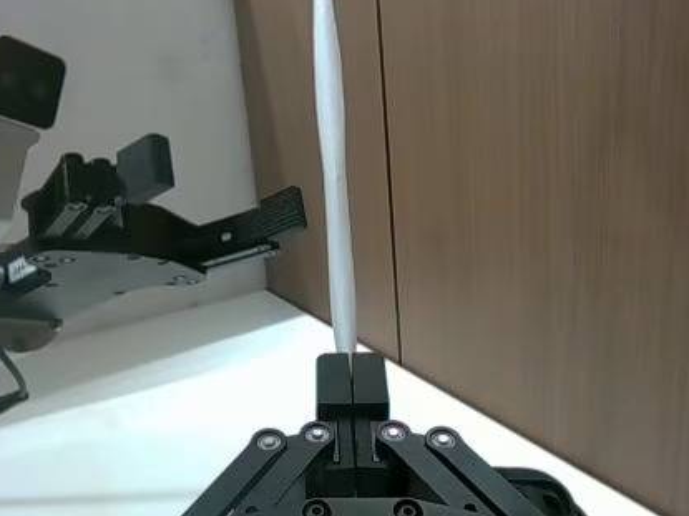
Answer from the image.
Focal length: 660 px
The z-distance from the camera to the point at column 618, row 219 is 44.9 centimeters.
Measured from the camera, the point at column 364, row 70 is 67.3 centimeters away.
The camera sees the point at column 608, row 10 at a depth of 42.2 centimeters.
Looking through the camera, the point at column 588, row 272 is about 48.0 centimeters away.
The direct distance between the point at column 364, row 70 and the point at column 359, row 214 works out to 16.0 centimeters.
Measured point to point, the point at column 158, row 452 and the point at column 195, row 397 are 10.6 centimeters apart.
